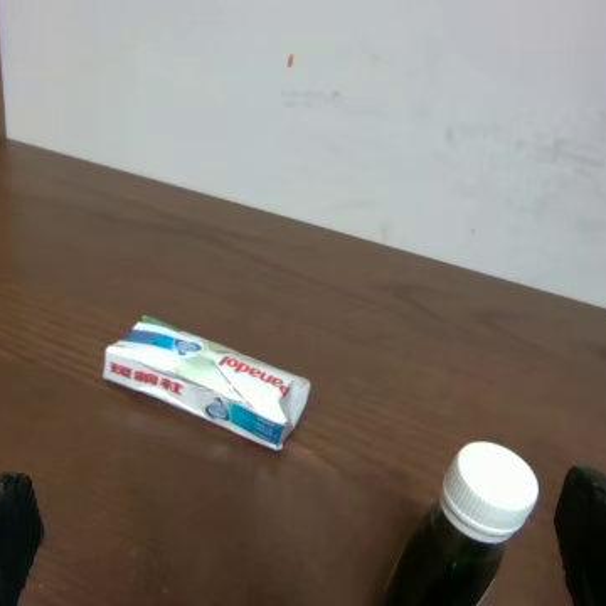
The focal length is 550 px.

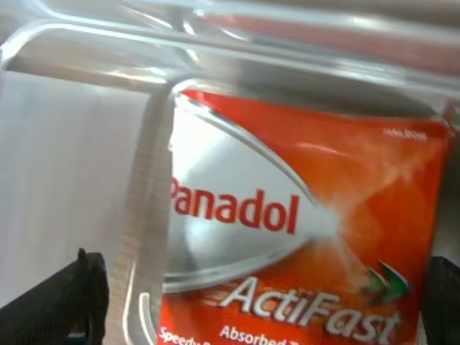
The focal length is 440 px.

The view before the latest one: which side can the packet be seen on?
left
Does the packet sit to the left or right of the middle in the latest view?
right
